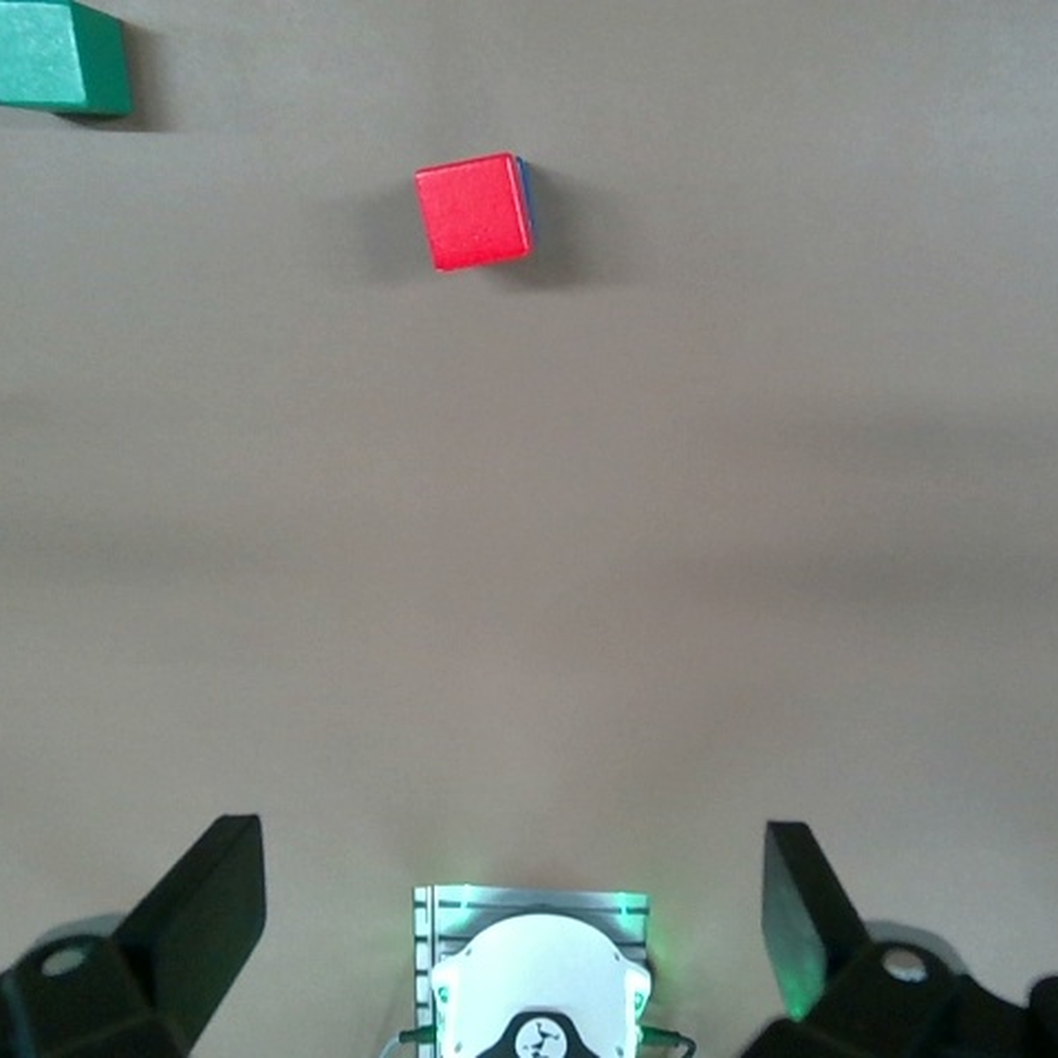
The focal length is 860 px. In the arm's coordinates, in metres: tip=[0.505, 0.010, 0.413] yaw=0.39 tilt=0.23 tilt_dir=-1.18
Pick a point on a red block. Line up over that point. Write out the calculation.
Red block: at (472, 199)
Going straight down, the gripper lands at: (554, 408)
Error right in the picture ≈ -0.037 m
Error up in the picture ≈ 0.126 m
Picture right, in the arm's axes = (cos(yaw), sin(yaw)) = (cos(0.39), sin(0.39)) = (0.925, 0.380)
Picture up, in the arm's axes = (-sin(yaw), cos(yaw)) = (-0.380, 0.925)
Move = error right × picture right + error up × picture up = -0.037 × (0.925, 0.380) + 0.126 × (-0.380, 0.925) = (-0.082, 0.102) m
New position = tip + move = (0.505, 0.010) + (-0.082, 0.102) = (0.423, 0.112) m
Length of the move = √((-0.082)² + 0.102²) = 0.131 m
Already lined up (within 0.02 m)? 0.131 ≥ 0.02, so no
